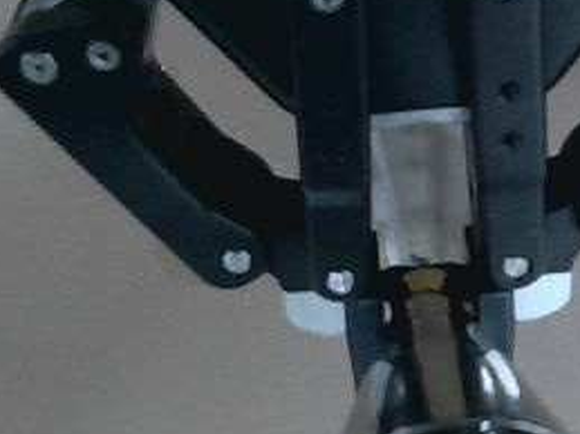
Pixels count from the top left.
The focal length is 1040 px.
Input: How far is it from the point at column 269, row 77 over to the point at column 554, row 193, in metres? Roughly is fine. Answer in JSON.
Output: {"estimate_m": 0.05}
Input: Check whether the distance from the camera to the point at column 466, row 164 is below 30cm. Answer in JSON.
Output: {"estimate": true}
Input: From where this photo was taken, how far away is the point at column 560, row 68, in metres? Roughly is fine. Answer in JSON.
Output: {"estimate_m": 0.15}
